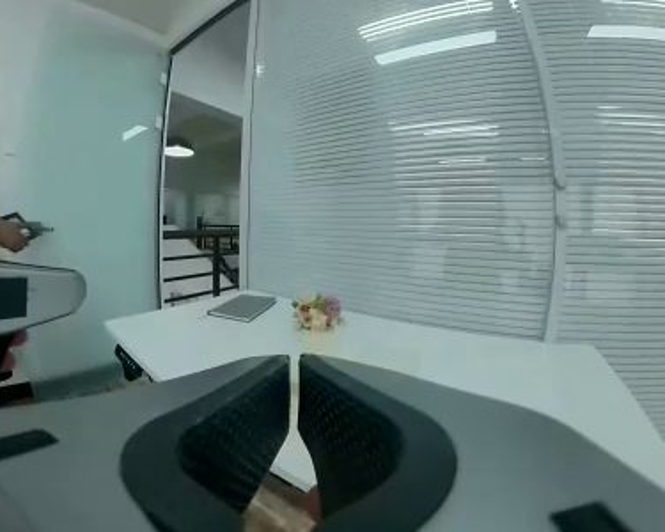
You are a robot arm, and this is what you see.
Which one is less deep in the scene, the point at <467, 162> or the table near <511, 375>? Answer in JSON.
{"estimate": "table near <511, 375>"}

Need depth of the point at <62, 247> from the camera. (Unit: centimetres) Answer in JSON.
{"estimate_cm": 105.7}

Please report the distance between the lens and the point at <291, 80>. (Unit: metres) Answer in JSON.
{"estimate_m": 0.954}

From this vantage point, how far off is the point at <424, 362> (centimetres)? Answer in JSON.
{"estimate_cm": 58.7}

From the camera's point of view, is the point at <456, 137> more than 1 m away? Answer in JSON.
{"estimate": false}

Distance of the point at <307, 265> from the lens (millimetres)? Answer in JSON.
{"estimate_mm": 1010}

